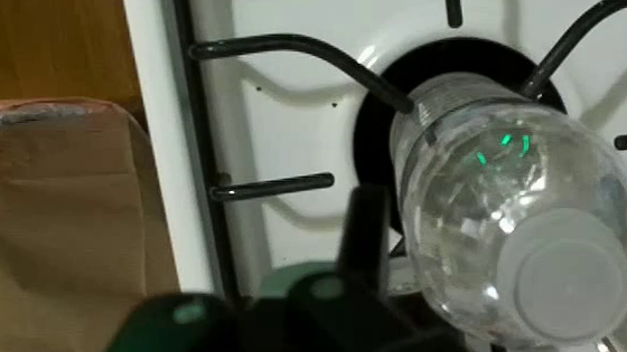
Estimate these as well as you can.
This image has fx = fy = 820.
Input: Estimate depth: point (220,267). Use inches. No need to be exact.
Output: Estimated at 15 in.
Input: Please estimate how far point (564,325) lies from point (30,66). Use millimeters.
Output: Somewhere around 1299 mm.
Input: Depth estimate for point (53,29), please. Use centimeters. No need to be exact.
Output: Somewhere near 134 cm.
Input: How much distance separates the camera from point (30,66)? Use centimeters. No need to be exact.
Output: Point (30,66) sits about 135 cm away.
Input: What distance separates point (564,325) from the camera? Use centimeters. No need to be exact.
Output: 17 cm, roughly.
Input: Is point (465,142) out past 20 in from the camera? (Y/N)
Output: N
